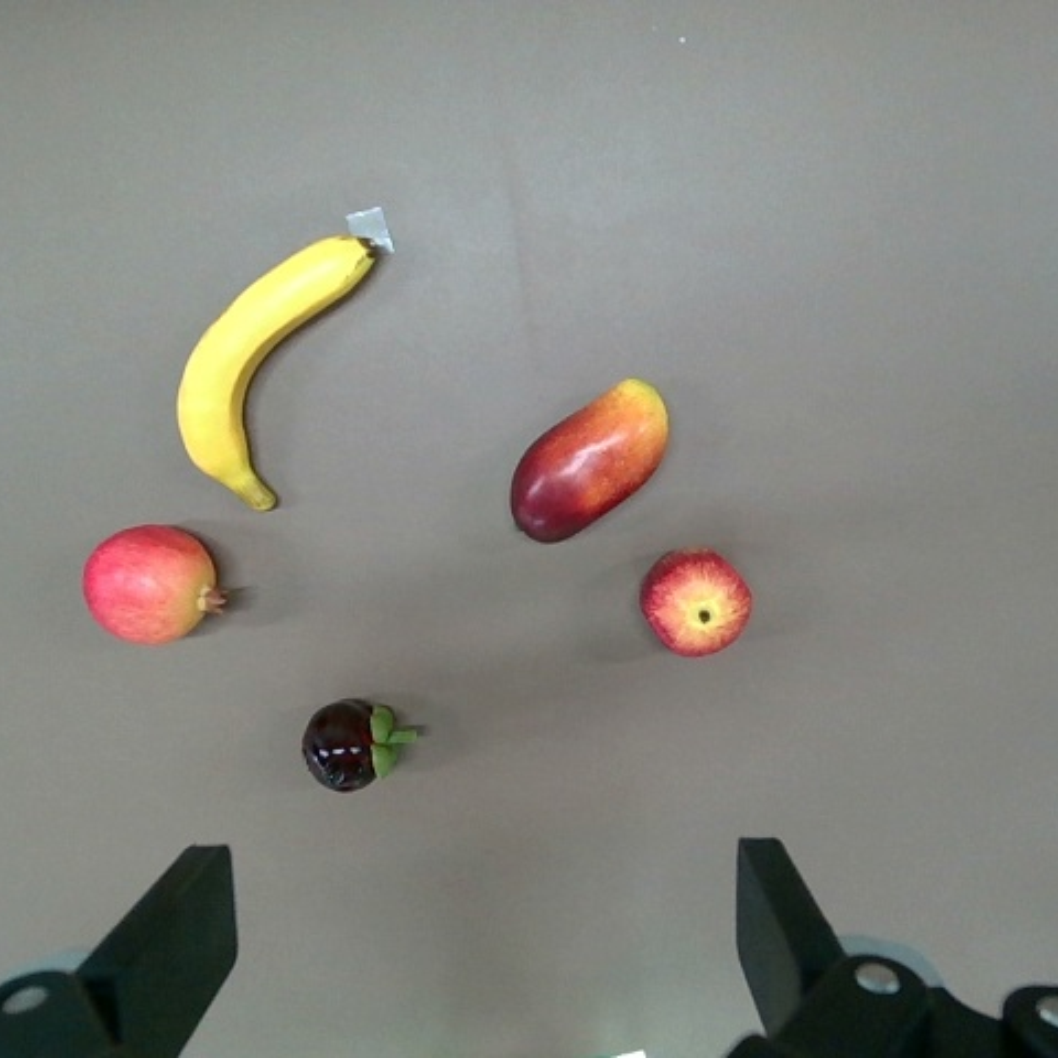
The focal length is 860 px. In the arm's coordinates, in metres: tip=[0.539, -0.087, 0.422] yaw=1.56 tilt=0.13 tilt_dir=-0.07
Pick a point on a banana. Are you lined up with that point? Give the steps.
Banana: pixel (320, 274)
Spot straight below the gripper: (532, 508)
Gap right in the picture ~ -0.127 m
Gap up in the picture ~ 0.145 m
Picture right, in the arm's axes = (cos(yaw), sin(yaw)) = (cos(1.56), sin(1.56)) = (0.011, 1.000)
Picture up, in the arm's axes = (-sin(yaw), cos(yaw)) = (-1.000, 0.011)
Move = gap right * picture right + gap up * picture up = -0.127 * (0.011, 1.000) + 0.145 * (-1.000, 0.011) = (-0.146, -0.125) m
Goal = tip + move = (0.539, -0.087) + (-0.146, -0.125) = (0.393, -0.212) m
Length of the move = sqrt((-0.146)**2 + (-0.125)**2) = 0.192 m
Lined up (within 0.02 m)? 0.192 >= 0.02, so no
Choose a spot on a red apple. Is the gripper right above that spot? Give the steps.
Red apple: pixel (697, 600)
Spot straight below the gripper: (532, 508)
Gap right in the picture ~ 0.103 m
Gap up in the picture ~ -0.059 m
Picture right, in the arm's axes = (cos(yaw), sin(yaw)) = (cos(1.56), sin(1.56)) = (0.011, 1.000)
Picture up, in the arm's axes = (-sin(yaw), cos(yaw)) = (-1.000, 0.011)
Move = gap right * picture right + gap up * picture up = 0.103 * (0.011, 1.000) + (-0.059) * (-1.000, 0.011) = (0.060, 0.102) m
Goal = tip + move = (0.539, -0.087) + (0.060, 0.102) = (0.599, 0.015) m
Length of the move = sqrt(0.060**2 + 0.102**2) = 0.118 m
Lined up (within 0.02 m)? 0.118 >= 0.02, so no
